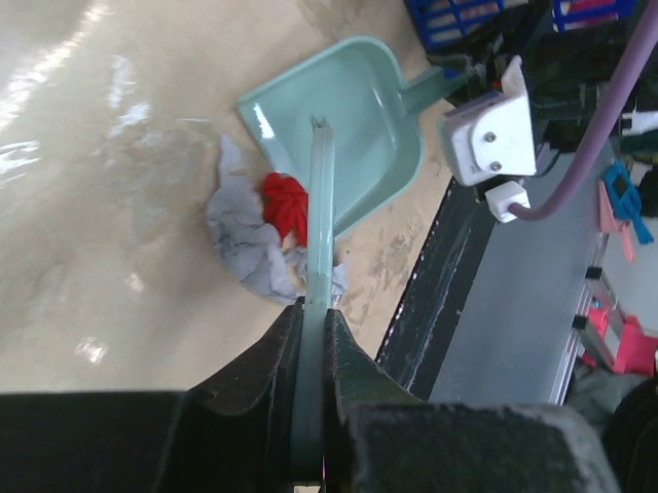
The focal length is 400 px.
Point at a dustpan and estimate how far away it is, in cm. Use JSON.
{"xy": [353, 84], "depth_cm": 34.1}
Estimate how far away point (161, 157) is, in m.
0.266
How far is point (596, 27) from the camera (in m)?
0.240
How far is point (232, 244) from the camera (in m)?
0.303
